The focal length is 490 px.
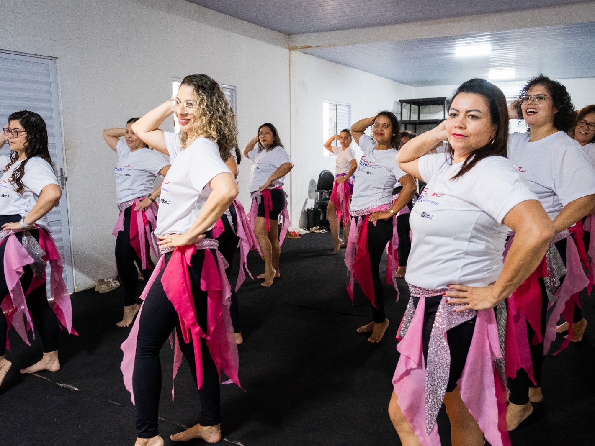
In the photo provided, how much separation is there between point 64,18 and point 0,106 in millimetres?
995

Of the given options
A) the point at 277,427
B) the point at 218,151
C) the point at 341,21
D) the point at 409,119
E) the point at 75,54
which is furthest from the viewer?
the point at 409,119

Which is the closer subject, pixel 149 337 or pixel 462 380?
pixel 462 380

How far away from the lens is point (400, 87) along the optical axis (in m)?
12.4

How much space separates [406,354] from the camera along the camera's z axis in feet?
5.05

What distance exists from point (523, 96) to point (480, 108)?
96 cm

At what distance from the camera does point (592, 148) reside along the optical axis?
3.41 meters

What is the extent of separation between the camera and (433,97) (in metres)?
12.9

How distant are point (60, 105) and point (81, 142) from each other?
0.36 meters

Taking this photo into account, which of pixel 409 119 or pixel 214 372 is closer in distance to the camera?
pixel 214 372

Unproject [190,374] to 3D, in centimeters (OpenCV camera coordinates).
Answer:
(-64, 91, 295)

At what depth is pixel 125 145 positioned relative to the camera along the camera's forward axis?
3.99 meters

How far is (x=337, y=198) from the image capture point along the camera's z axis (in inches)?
250

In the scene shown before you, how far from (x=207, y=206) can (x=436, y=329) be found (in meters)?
0.89

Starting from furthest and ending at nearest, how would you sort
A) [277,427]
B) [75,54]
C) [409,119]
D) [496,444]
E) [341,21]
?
1. [409,119]
2. [341,21]
3. [75,54]
4. [277,427]
5. [496,444]

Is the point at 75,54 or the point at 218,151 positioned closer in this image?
the point at 218,151

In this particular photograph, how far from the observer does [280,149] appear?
5020 mm

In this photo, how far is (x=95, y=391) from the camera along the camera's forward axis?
273 cm

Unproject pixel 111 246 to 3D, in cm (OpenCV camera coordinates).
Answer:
(-186, 24, 492)

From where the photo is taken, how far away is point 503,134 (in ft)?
4.77

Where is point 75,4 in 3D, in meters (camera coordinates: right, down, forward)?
(-1.96, -1.93, 4.37)

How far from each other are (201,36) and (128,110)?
1490 millimetres

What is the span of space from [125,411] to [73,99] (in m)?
3.03
